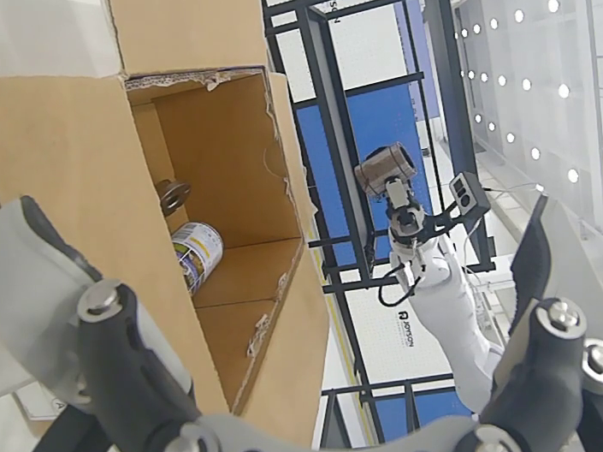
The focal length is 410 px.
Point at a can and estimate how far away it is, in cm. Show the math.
Pixel: (198, 246)
Opposite edges: (190, 221), (208, 275)
Apparent size = √((208 - 190)² + (275 - 221)²) = 57 px
Actual size ≈ 6.5 cm
Depth = focal length · actual size / apparent size = 410 · 6.5 / 57 = 46.8 cm
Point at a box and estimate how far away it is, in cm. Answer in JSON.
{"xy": [194, 104], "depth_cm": 51.7}
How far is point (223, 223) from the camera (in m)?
0.553
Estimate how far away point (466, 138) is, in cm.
105.6
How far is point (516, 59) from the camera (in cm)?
627.5
